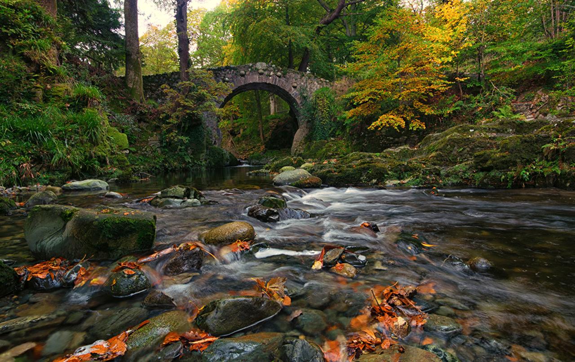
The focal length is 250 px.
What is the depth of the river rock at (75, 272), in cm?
217.2
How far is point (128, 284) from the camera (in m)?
2.088
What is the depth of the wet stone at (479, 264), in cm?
240.6
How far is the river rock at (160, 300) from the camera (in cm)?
190.0
